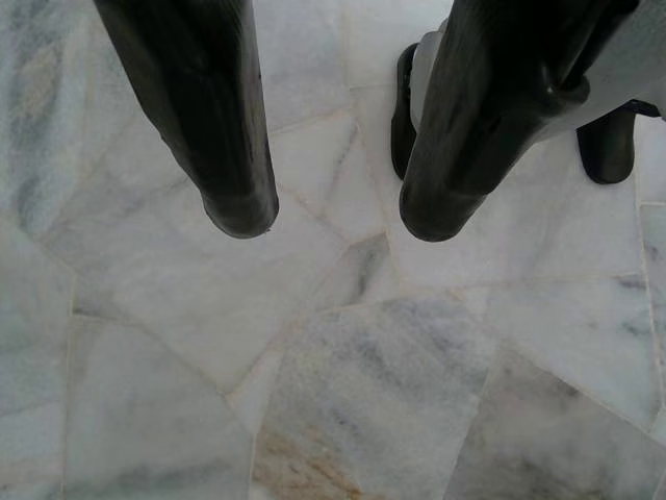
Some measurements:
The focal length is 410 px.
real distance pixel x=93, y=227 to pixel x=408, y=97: 51.0 centimetres
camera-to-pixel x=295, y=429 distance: 65.3 centimetres
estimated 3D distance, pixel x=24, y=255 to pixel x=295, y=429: 50.4 centimetres
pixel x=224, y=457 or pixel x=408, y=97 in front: pixel x=408, y=97
